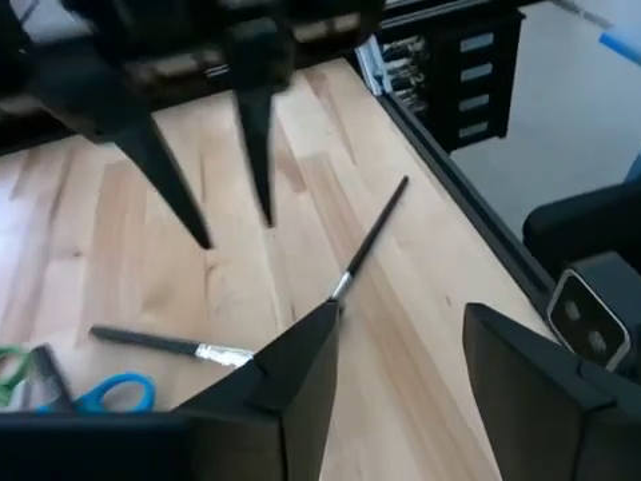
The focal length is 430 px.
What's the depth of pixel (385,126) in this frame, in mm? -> 397 mm
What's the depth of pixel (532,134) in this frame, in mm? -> 1588 mm
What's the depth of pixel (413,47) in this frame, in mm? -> 533 mm
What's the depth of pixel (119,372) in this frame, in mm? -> 272 mm
